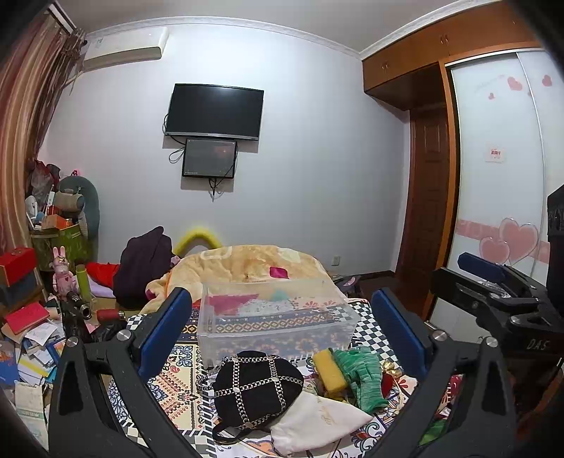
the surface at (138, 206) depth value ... 1.44 meters
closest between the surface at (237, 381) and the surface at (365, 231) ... the surface at (237, 381)
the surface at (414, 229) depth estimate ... 2.12 meters
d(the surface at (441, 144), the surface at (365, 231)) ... 1.29 meters
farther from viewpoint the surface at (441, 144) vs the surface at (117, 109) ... the surface at (441, 144)
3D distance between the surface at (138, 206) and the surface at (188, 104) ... 0.89 meters
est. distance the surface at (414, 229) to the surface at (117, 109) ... 3.15 meters
